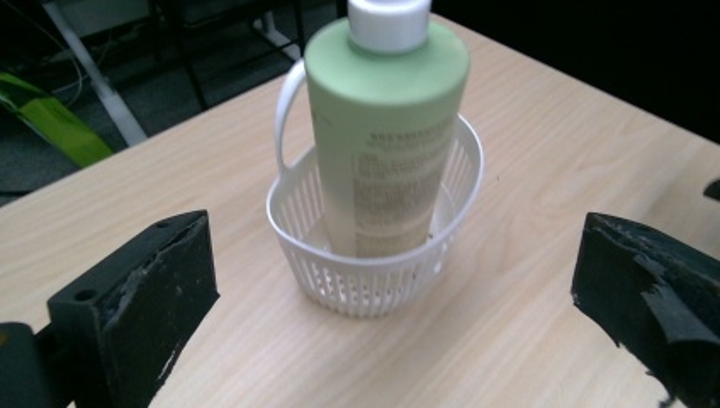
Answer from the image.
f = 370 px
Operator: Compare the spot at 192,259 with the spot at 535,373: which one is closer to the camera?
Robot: spot at 192,259
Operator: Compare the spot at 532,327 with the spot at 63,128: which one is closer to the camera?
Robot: spot at 532,327
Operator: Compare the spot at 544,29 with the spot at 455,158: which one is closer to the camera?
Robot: spot at 455,158
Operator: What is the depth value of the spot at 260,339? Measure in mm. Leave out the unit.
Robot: 277
